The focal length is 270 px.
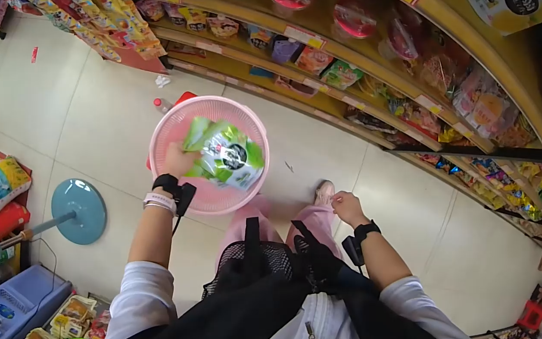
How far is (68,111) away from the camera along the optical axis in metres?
1.074

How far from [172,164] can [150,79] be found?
84.0 centimetres

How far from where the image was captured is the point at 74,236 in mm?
1105

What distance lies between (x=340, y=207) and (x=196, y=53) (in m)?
0.847

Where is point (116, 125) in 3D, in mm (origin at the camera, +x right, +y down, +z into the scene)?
(-755, -220, 1139)

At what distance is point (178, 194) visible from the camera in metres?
0.490

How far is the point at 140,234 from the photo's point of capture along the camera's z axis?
0.378 m

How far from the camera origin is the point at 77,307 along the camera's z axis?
741 mm

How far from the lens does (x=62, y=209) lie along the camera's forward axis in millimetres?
1098

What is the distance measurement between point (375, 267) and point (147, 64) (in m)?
1.221

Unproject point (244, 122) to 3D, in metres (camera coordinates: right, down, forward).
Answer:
(-0.075, -0.139, 0.768)

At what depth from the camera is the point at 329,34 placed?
19.92 inches

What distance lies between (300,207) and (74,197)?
1.210 meters

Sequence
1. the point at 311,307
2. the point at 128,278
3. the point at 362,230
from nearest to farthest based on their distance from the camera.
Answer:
the point at 311,307 < the point at 128,278 < the point at 362,230

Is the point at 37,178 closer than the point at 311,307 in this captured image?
No

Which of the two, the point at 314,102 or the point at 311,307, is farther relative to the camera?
the point at 314,102

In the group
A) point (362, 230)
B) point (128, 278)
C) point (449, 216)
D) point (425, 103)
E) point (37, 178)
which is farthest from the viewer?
point (449, 216)

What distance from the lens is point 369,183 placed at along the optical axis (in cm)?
131.9

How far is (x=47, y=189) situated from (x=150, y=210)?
1.216 m

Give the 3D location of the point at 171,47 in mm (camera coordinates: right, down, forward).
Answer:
(-410, -531, 998)

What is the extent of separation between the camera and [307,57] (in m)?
0.688

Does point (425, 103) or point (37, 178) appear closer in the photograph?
point (425, 103)

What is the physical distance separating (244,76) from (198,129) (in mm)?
607
